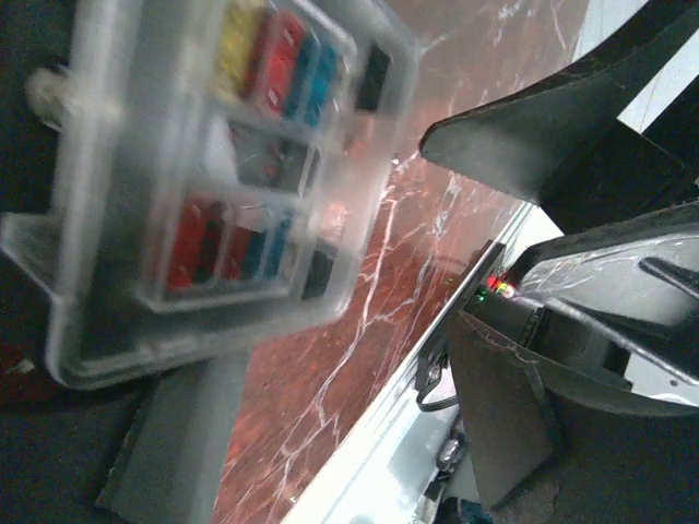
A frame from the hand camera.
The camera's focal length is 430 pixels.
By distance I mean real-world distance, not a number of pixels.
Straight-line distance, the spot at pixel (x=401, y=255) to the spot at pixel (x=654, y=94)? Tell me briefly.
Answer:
About 421 mm apart.
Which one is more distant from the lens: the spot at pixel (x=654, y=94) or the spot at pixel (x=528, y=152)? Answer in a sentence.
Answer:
It's the spot at pixel (x=654, y=94).
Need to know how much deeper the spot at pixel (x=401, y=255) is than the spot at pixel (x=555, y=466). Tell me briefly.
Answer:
189 mm behind.
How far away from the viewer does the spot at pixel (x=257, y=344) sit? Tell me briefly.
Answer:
Close to 167 mm.
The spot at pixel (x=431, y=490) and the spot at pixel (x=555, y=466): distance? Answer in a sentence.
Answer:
It comes to 772 mm.
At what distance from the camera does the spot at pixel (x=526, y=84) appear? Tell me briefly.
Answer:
Roughly 354 mm from the viewpoint.
